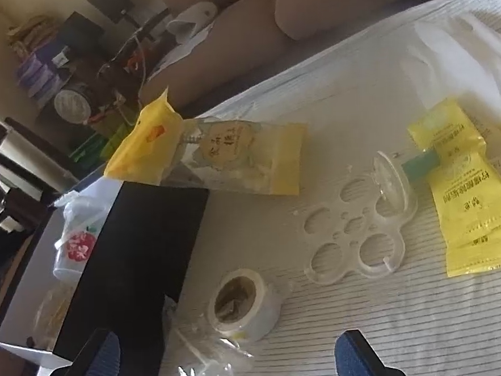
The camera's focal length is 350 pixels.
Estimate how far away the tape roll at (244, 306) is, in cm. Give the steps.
Actual size: about 5.6 cm
Edge pixels: (224, 336), (264, 280)
Size in pixels = sqrt((264 - 224)^2 + (336 - 280)^2) = 69 px
Depth = focal length * actual size / size in pixels = 350 * 5.6 / 69 = 28.4 cm
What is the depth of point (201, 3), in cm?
120.1
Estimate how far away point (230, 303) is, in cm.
29.2
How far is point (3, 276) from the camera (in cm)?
99.8
